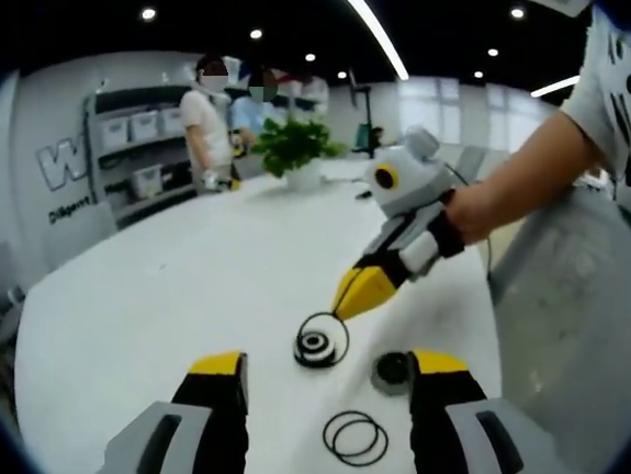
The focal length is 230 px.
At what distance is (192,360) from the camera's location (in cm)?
21.0

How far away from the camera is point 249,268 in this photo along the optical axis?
39.4cm

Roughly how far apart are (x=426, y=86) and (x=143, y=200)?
5.50m

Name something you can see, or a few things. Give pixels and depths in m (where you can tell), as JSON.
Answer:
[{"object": "wheel", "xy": [318, 345], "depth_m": 0.209}, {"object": "loose rings", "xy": [355, 437]}]

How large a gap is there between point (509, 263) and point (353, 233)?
1.036 feet

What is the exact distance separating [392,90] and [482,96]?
6.850 feet

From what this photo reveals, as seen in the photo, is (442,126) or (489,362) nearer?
(489,362)

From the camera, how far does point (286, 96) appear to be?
3209 mm

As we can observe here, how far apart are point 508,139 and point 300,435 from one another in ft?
18.69

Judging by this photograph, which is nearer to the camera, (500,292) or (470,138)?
(500,292)

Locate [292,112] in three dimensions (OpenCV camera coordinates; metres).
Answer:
(-0.385, -2.016, 3.388)

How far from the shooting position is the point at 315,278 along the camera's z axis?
351 mm

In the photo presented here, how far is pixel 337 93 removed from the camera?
4.72 m

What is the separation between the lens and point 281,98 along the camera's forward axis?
328.4 centimetres

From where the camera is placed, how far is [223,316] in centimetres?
28.1

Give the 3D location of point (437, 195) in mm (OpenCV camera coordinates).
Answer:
(113, -39, 194)

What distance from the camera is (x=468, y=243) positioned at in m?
0.22

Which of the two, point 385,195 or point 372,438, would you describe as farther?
point 385,195
